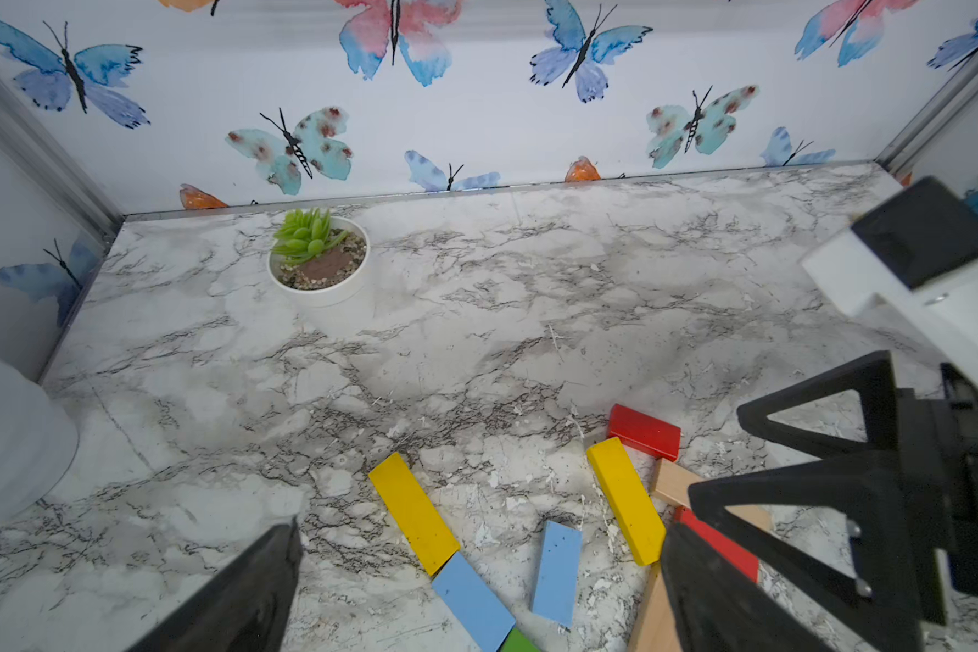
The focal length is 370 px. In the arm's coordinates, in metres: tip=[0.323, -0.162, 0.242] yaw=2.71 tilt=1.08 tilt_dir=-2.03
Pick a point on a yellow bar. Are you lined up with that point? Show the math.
Yellow bar: pixel (432, 540)
Going straight down, the gripper lands at: (455, 580)
Gap right in the image: about -0.018 m
Gap up in the image: about 0.025 m
Image right, in the arm's axes = (cos(yaw), sin(yaw)) = (cos(2.71), sin(2.71)) = (-0.908, 0.418)
Image up, in the arm's axes = (-sin(yaw), cos(yaw)) = (-0.418, -0.908)
Move = gap right * image right + gap up * image up = -0.018 * (-0.908, 0.418) + 0.025 * (-0.418, -0.908) = (0.006, -0.030) m
Target = tip + move = (0.323, -0.162) + (0.006, -0.030) = (0.329, -0.192) m
Distance to move = sqrt(0.006^2 + (-0.030)^2) = 0.031 m
Lined up (within 0.02 m)? 0.031 >= 0.02, so no
